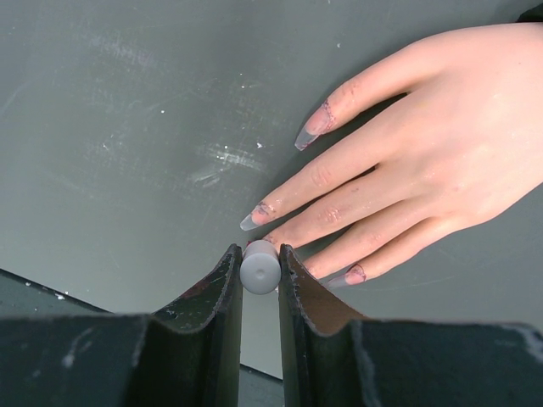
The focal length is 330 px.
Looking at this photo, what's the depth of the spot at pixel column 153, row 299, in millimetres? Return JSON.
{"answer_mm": 207}
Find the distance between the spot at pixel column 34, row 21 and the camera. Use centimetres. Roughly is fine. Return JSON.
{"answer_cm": 17}
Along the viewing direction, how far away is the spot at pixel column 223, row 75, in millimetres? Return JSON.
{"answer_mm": 172}
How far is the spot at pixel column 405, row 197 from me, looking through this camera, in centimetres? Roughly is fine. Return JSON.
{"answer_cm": 15}
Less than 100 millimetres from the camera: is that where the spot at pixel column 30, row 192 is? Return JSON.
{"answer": false}
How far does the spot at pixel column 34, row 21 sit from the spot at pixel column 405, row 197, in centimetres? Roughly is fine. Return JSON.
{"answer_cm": 21}
